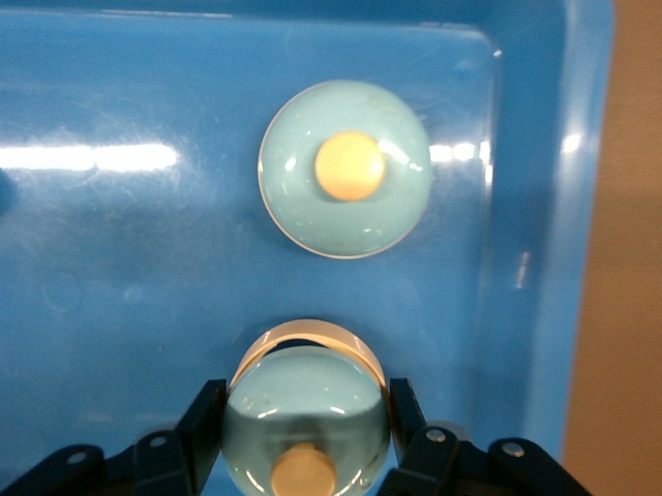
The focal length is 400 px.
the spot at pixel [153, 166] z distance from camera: 16 centimetres
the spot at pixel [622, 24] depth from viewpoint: 15 centimetres
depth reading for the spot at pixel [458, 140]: 16 centimetres
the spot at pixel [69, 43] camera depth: 15 centimetres
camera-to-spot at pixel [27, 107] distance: 15 centimetres
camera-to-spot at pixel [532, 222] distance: 14 centimetres
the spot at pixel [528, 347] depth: 14 centimetres
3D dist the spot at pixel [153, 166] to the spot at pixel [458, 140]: 12 centimetres
